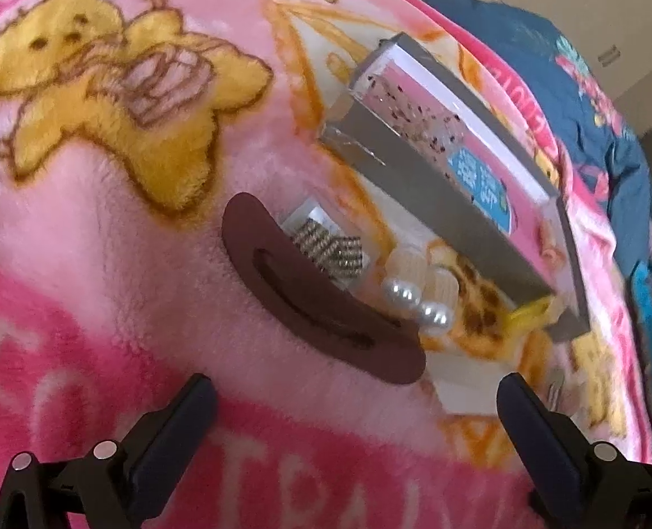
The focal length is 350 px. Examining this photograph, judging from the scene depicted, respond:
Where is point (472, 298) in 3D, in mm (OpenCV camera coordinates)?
(99, 23, 218)

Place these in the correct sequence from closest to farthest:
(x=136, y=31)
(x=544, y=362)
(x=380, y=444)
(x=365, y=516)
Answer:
(x=365, y=516) → (x=380, y=444) → (x=136, y=31) → (x=544, y=362)

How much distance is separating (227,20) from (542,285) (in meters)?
0.325

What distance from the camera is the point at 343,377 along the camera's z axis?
0.143 metres

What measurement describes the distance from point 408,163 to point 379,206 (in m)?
0.033

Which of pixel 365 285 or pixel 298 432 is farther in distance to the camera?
pixel 365 285

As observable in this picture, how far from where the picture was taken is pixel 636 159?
0.519 meters

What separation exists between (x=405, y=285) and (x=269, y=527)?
0.115 meters

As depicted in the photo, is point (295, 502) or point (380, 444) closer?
point (295, 502)

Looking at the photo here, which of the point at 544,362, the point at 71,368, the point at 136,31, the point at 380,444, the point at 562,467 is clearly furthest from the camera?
the point at 544,362

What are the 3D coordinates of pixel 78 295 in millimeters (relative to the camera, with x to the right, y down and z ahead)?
(-85, 9, 96)

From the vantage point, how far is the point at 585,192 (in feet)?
1.770

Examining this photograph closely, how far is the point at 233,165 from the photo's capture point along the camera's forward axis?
0.164 metres

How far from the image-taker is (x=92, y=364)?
90 millimetres

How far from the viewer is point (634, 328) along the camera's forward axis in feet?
1.922

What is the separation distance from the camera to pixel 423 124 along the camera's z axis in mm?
234

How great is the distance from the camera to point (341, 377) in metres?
0.142

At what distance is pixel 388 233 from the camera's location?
0.669 feet

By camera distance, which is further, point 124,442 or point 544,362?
point 544,362

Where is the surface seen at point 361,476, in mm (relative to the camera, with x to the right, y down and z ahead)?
(13, 86, 122)

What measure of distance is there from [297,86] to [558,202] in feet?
1.233

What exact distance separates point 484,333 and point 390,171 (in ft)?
0.405

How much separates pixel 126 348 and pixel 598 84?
95.0cm
